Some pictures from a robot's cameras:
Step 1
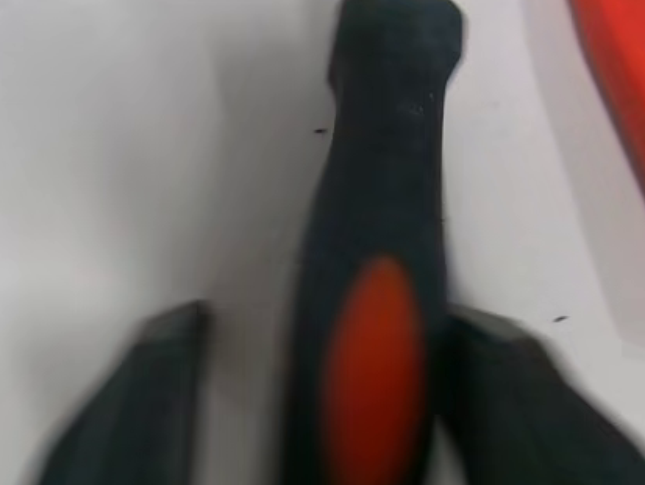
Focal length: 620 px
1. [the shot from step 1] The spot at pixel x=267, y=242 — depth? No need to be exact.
Around 0.10 m.
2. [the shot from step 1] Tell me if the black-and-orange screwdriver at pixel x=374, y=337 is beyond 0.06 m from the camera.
Yes.
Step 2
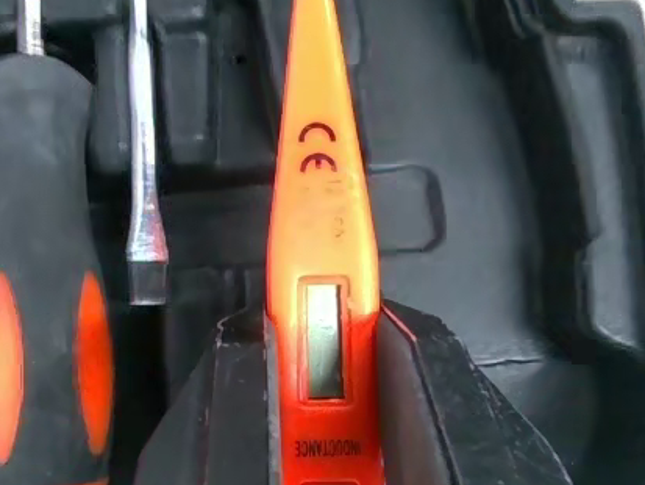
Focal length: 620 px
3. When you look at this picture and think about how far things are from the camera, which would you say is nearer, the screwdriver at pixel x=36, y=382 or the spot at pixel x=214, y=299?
The screwdriver at pixel x=36, y=382.
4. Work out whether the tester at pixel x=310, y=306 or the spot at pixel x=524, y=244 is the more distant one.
The spot at pixel x=524, y=244.
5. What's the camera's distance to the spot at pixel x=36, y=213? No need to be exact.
Around 0.11 m.
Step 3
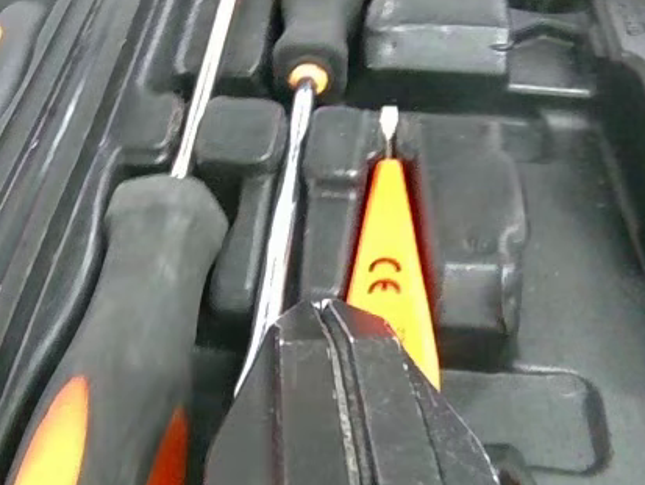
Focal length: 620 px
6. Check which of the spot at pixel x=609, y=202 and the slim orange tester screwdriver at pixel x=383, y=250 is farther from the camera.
The spot at pixel x=609, y=202.
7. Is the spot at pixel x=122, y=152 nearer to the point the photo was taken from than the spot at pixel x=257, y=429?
No.
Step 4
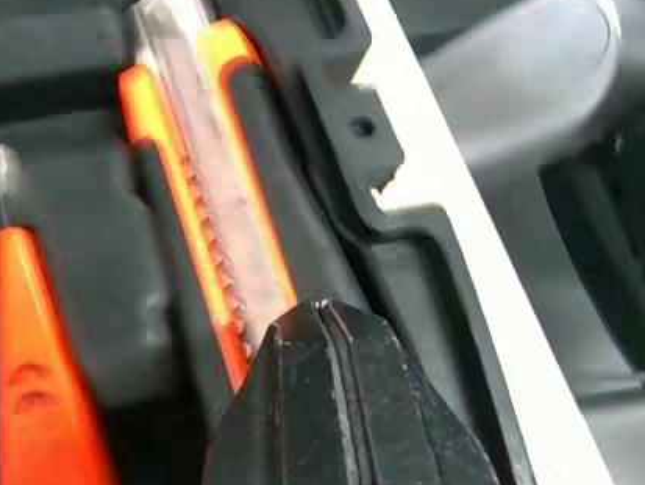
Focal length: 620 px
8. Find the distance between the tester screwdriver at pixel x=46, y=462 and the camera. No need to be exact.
Around 0.09 m.
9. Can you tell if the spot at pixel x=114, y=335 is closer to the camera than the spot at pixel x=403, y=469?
No.
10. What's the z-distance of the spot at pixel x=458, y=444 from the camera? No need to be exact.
Around 0.07 m.
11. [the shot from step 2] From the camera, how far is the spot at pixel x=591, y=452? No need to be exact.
Around 0.12 m.
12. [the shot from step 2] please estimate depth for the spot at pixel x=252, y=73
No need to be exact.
Around 0.13 m.
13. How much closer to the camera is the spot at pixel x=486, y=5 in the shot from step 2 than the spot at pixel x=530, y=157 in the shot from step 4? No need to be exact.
0.22 m.
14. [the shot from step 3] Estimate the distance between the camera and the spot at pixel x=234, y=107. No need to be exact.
Around 0.13 m.
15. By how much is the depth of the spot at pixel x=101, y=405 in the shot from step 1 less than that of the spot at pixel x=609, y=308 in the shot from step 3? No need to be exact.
0.05 m.
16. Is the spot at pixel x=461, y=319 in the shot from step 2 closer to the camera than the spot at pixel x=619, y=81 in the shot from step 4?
Yes.
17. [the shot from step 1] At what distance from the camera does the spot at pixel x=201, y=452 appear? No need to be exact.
Around 0.09 m.
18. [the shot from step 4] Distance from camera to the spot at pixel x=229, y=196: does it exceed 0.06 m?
Yes.
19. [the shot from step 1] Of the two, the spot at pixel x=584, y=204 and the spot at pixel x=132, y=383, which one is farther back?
The spot at pixel x=584, y=204.
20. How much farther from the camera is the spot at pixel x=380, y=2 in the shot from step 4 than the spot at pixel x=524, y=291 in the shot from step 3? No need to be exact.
0.05 m.
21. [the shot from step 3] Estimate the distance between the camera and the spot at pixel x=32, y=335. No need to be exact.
Around 0.10 m.
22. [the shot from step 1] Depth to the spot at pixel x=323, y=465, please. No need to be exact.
Around 0.08 m.
